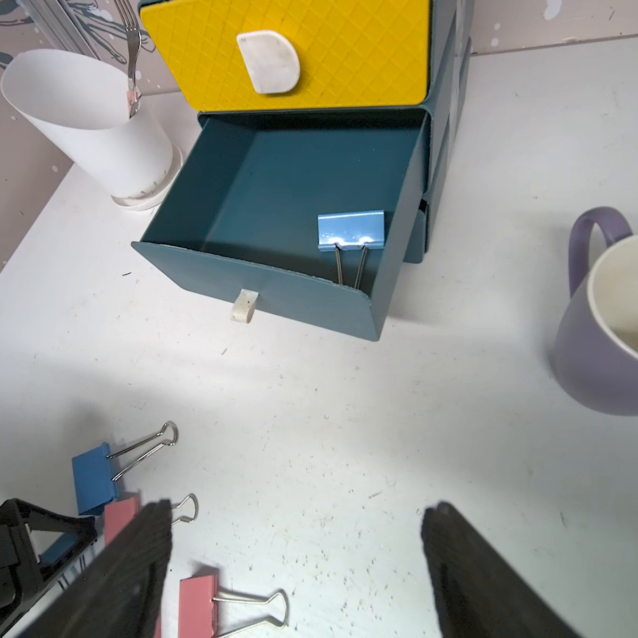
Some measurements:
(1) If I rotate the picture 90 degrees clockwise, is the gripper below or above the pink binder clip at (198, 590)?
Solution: below
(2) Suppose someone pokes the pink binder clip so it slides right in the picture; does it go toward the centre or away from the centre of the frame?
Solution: toward the centre
